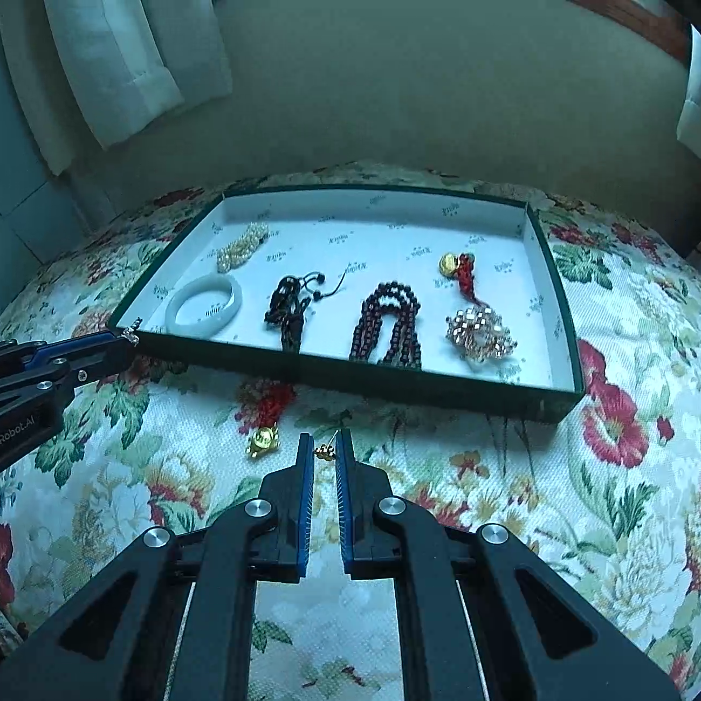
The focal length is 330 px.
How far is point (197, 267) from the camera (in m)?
0.302
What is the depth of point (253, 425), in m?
0.192
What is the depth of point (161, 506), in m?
0.166
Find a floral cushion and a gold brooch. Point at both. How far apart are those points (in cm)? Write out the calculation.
Floral cushion: at (119, 473), depth ≈ 18.2 cm
Gold brooch: at (266, 439), depth ≈ 18.0 cm
Difference across the image ≈ 11.0 cm
Depth difference = 18.2 - 18.0 = 0.2 cm
Total distance = √(difference across the image² + depth difference²) = √(11.0² + 0.2²) = 11.0 cm
